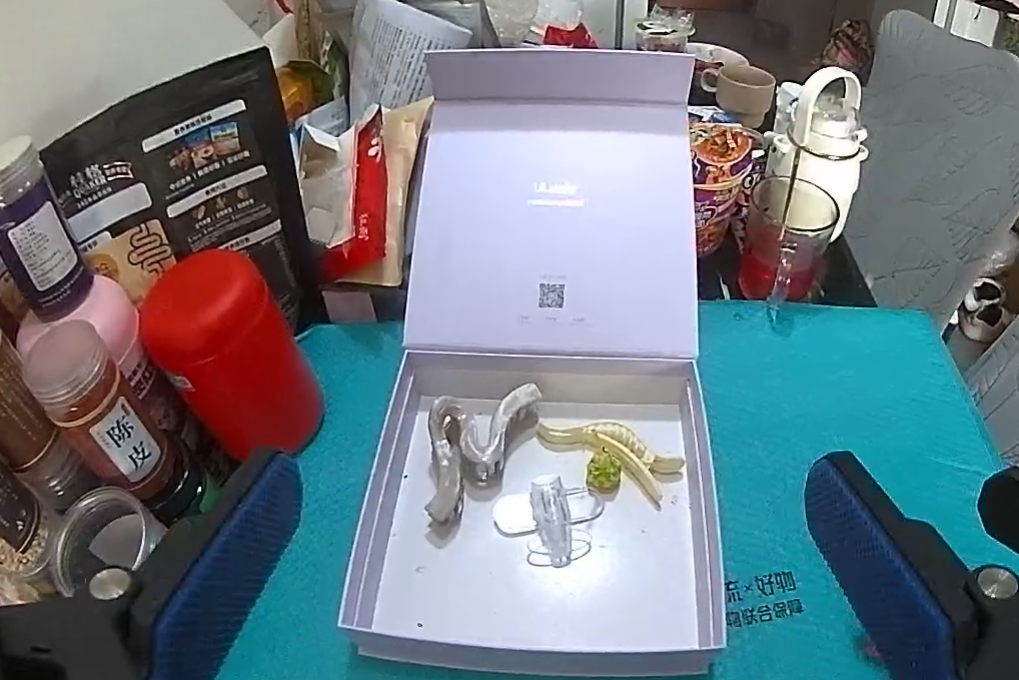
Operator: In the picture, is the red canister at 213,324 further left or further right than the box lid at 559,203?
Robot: left
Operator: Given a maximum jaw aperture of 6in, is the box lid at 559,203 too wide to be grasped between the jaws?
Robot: yes
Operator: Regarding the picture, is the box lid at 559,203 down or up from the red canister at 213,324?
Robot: up
